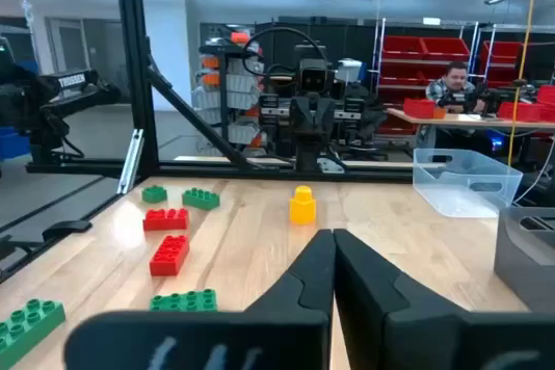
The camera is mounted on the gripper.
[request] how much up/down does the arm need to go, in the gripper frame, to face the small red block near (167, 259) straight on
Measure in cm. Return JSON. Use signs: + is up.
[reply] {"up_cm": -17.0}
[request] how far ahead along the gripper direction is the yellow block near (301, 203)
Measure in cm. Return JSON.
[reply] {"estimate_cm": 40.4}
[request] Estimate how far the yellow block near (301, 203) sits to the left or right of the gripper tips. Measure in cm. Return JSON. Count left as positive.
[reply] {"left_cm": 0.2}
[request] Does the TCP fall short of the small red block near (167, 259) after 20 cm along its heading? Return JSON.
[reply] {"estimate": true}
